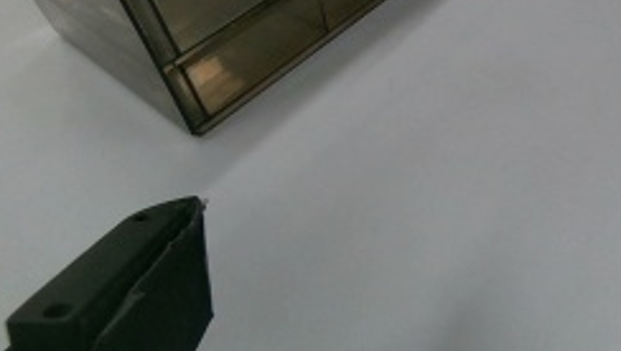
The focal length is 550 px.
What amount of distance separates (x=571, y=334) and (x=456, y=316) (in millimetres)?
35

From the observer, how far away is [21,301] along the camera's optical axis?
0.207m

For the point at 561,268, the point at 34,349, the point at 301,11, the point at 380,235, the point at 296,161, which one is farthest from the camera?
the point at 301,11

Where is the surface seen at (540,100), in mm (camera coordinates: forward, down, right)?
(218, -31, 95)

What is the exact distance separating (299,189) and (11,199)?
0.120 m

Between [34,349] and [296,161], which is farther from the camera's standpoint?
[296,161]

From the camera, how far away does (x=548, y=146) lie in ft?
0.667

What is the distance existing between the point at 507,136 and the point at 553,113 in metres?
0.023

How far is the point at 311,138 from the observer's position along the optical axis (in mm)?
230

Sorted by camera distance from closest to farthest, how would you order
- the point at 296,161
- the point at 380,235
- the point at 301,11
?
the point at 380,235
the point at 296,161
the point at 301,11

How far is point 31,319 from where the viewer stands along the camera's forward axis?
0.065m

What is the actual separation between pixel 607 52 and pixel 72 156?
0.774 feet

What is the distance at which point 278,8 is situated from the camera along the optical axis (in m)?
0.238

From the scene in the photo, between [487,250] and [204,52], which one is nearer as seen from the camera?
[487,250]

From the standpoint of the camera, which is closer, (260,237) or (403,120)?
(260,237)

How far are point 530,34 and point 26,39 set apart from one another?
0.261 meters

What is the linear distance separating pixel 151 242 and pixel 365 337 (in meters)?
0.107

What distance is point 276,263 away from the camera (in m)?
0.196

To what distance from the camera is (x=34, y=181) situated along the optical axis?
246 millimetres

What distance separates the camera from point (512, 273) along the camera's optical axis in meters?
0.175

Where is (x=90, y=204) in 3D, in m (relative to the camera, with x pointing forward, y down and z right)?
(0.231, 0.012, -0.086)

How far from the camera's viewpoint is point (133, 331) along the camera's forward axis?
7.4cm

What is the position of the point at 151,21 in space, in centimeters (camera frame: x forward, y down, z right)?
(20.3, -5.4, -5.5)
